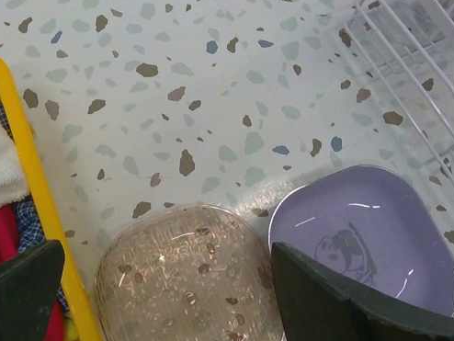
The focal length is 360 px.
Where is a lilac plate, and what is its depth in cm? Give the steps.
Pixel: (358, 220)
Opposite edges: (291, 192), (453, 260)
Span in pixels = sqrt((453 - 291)^2 + (260 - 192)^2) = 176 px
True span ≈ 14.4 cm
Depth = focal length * true span / span in pixels = 360 * 14.4 / 176 = 29.5 cm
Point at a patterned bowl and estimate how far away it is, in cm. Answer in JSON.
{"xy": [189, 315], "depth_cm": 29.4}
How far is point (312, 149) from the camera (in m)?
0.345
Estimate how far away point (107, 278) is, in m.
0.291
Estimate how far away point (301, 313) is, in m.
0.112
